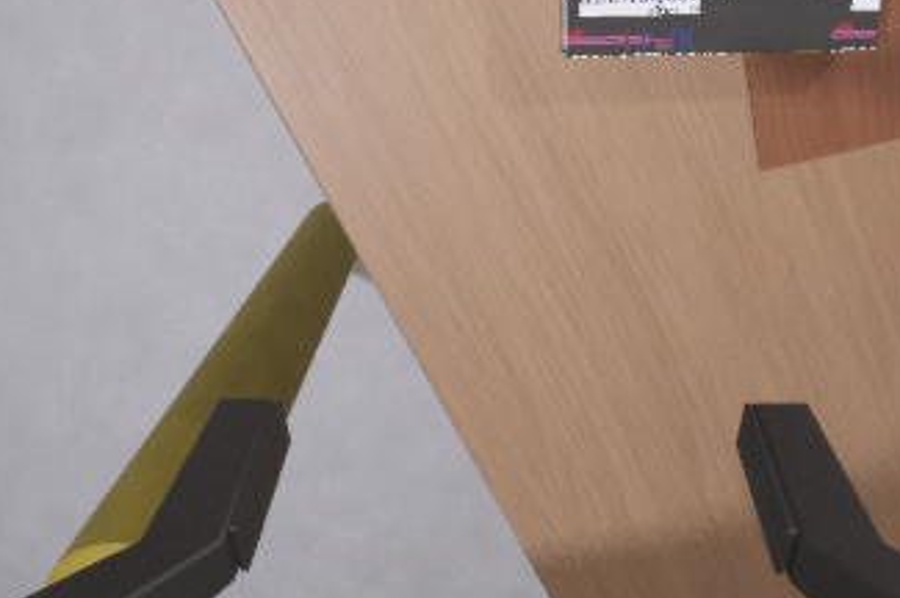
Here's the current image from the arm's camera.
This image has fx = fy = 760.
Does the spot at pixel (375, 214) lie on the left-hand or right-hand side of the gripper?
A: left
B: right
A
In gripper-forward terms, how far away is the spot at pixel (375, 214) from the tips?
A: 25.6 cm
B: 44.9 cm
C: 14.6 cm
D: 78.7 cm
A
